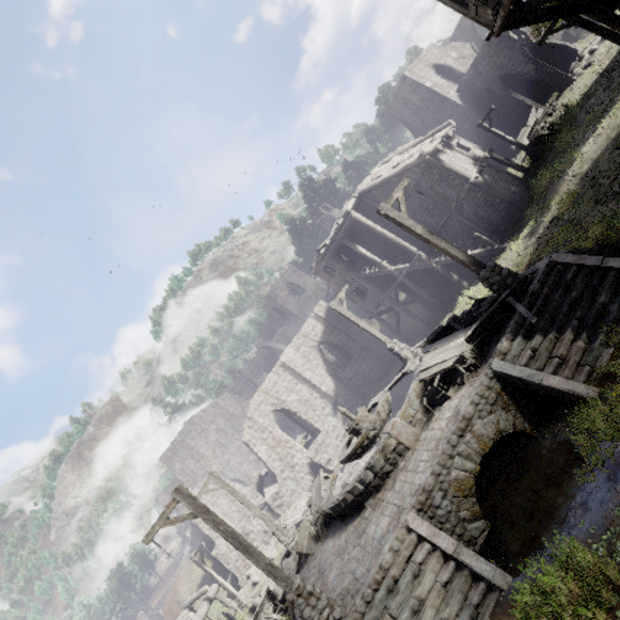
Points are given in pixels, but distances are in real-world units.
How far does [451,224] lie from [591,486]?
23954 millimetres

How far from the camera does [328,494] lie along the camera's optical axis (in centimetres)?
1704

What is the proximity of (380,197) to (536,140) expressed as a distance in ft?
39.7

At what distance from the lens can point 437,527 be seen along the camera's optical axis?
450 inches

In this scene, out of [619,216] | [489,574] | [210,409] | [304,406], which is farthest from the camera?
[210,409]

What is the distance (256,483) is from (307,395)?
356 inches

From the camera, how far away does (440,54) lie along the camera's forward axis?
41831mm

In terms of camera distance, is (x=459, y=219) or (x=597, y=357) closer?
(x=597, y=357)

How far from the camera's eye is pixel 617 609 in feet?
24.2

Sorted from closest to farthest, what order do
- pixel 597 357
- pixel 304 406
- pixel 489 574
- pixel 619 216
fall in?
pixel 489 574 → pixel 597 357 → pixel 619 216 → pixel 304 406

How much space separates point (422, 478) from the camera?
40.5 ft

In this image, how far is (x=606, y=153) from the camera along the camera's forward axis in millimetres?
21427

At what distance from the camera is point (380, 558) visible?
11.2 meters

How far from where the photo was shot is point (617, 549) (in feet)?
26.1

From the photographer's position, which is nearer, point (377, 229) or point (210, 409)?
point (377, 229)

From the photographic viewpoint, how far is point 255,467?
54.8 meters

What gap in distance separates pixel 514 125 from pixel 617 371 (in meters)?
34.7

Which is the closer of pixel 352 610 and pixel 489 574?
pixel 489 574

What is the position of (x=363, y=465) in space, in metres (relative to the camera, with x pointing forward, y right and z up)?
(16.62, 1.70, -5.18)

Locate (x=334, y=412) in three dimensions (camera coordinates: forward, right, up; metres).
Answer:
(38.09, 1.69, -7.95)

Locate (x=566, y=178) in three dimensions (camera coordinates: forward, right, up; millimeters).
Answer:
(24140, 12379, 6558)

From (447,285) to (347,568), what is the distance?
2416 centimetres

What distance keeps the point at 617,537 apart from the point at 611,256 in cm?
855
